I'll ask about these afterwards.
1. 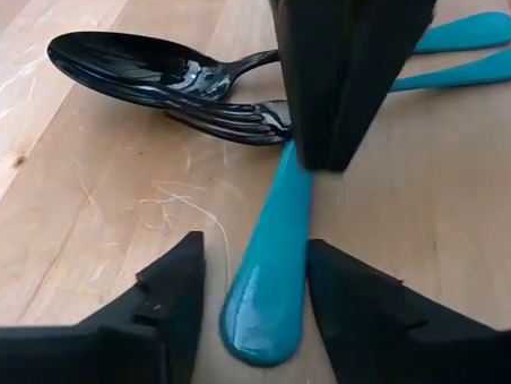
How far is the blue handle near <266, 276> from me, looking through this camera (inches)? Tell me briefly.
Roughly 3.6 inches from the viewpoint.
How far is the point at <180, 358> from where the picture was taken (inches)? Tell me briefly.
It's roughly 2.9 inches from the lens.
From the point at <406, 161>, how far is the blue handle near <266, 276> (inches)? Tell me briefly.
Roughly 2.3 inches in a straight line.
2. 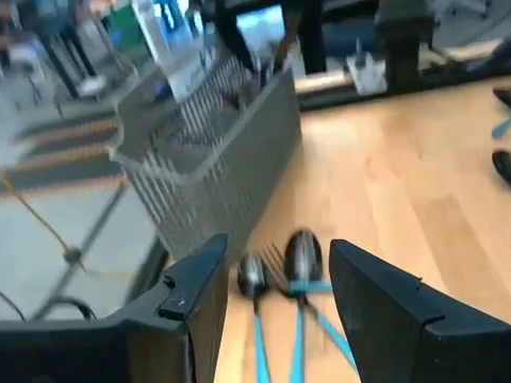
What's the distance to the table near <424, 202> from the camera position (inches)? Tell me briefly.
I'd estimate 15.8 inches.
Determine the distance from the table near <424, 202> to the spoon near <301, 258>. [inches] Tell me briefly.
Roughly 6.6 inches in a straight line.
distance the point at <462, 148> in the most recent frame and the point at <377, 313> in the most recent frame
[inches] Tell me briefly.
Approximately 18.5 inches.
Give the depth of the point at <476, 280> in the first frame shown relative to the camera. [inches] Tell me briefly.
Close to 3.9 inches.
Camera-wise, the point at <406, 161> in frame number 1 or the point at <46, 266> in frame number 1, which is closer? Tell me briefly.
The point at <46, 266> in frame number 1 is nearer.
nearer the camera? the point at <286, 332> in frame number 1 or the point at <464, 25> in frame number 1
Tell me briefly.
The point at <286, 332> in frame number 1 is the nearer one.
